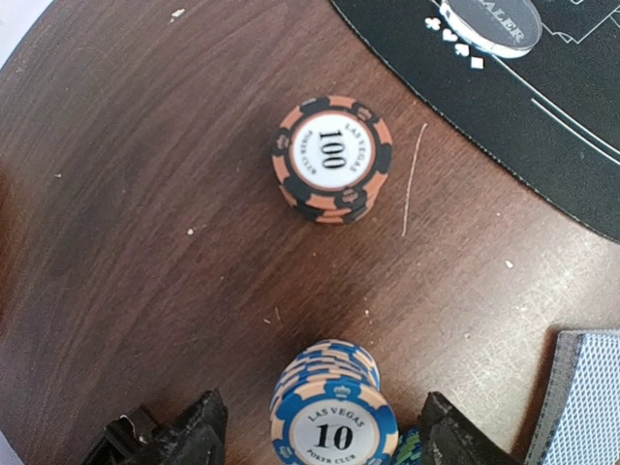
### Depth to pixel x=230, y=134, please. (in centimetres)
about 15.0 cm

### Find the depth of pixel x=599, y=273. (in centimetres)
about 13.0 cm

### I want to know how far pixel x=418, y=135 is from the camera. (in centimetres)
about 14.2 cm

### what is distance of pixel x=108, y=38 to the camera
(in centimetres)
about 16.3 cm

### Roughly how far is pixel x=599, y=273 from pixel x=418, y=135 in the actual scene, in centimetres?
about 12.4 cm

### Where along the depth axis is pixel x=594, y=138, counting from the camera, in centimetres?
about 13.1 cm

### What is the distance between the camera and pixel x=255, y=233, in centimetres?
about 14.6 cm

